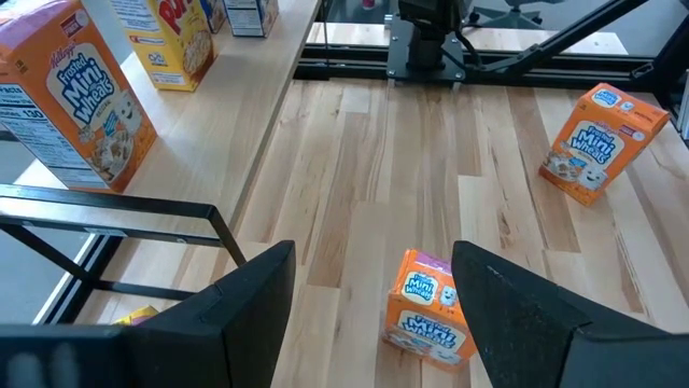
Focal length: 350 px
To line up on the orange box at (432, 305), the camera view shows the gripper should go down.
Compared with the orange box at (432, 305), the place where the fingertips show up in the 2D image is higher.
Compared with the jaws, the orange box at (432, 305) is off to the right.
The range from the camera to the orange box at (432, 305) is 24 centimetres.
